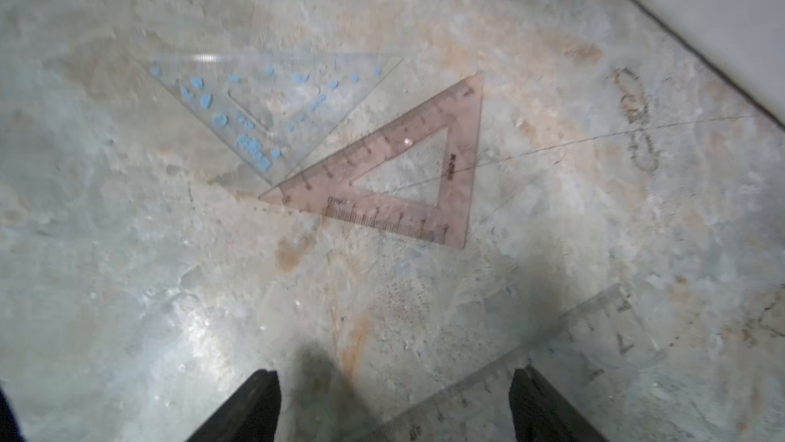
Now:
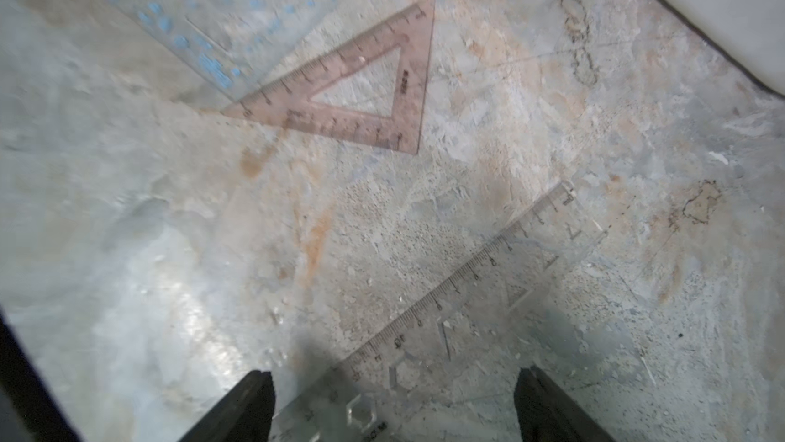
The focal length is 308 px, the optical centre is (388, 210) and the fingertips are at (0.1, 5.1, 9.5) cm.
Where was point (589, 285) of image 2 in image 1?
[655, 410]
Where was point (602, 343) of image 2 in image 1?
out of view
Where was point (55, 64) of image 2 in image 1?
[94, 141]
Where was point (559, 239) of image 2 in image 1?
[620, 352]
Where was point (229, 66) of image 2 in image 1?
[270, 146]
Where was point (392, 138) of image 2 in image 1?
[438, 229]
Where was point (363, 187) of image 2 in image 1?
[405, 285]
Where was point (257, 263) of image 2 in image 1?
[290, 372]
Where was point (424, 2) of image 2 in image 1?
[472, 78]
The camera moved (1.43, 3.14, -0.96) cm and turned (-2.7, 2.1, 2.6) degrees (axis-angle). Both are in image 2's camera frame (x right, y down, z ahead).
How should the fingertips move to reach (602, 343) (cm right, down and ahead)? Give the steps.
Match in image 1: out of view, so can't triangulate
Depth ≈ 13.4 cm
Right of the camera ≈ 9.3 cm
Down from the camera ≈ 5.4 cm
Offset = (right, down, depth) - fingertips = (9.3, 5.4, 13.4) - (0.1, 5.1, 9.5) = (9.2, 0.3, 3.9) cm
Between the fingers? no
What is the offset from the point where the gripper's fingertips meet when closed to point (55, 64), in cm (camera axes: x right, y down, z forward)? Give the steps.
Match in image 1: (94, 141)
Lens distortion: small
Corrected for the turn = (94, 141) rotated by (2.7, -2.1, -2.6) degrees = (65, 137)
Shift in y = 137 - 64 = 73 px
Pixels from centre = 137 - 210 = -73 px
Depth = (focal length * move down - pixels from centre * move ahead) / shift = (308 * 3.14 - (-73) * (-0.96)) / 73 = (967.12 - 70.08) / 73 = 897.04 / 73 = 12.3 cm
Right of the camera ≈ -13.4 cm
Down from the camera ≈ -5.5 cm
Offset = (right, down, depth) - fingertips = (-13.4, -5.5, 12.3) - (0.1, 5.1, 9.5) = (-13.5, -10.6, 2.8) cm
Between the fingers? no
